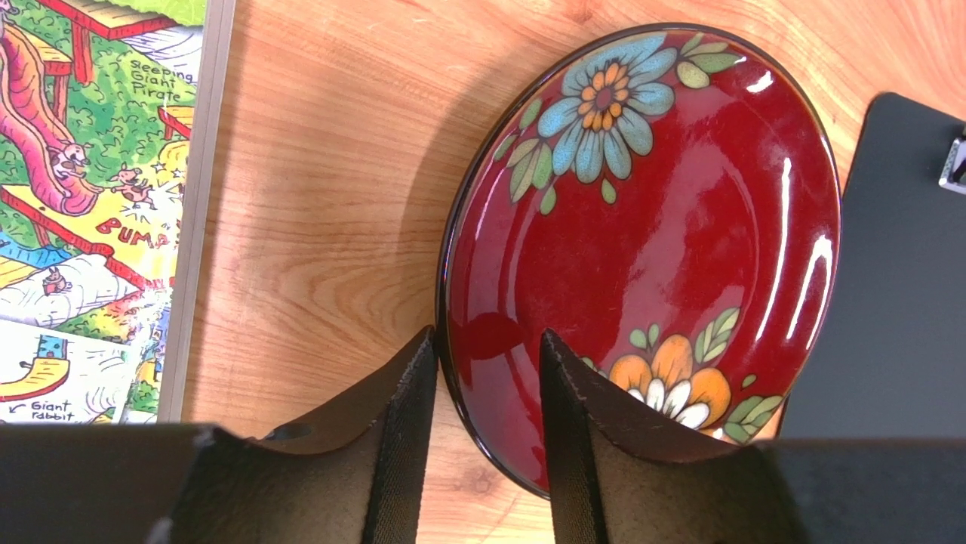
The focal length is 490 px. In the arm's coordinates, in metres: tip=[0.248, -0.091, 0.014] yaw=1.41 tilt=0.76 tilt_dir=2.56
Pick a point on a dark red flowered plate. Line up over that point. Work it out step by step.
Dark red flowered plate: pixel (642, 229)
Going straight down, the gripper lands at: (487, 339)
Error right in the image ≈ 0.056 m
Error up in the image ≈ 0.032 m
Image right, in the arm's axes = (cos(yaw), sin(yaw)) = (cos(1.41), sin(1.41)) = (0.160, 0.987)
Image up, in the arm's axes = (-sin(yaw), cos(yaw)) = (-0.987, 0.160)
Move = error right · image right + error up · image up = 0.056 · (0.160, 0.987) + 0.032 · (-0.987, 0.160) = (-0.023, 0.060) m
Target = tip + move = (0.248, -0.091) + (-0.023, 0.060) = (0.225, -0.031) m
Distance to move = √((-0.023)² + 0.060²) = 0.064 m
Lined up before moving (within 0.02 m)? 0.064 ≥ 0.02, so no
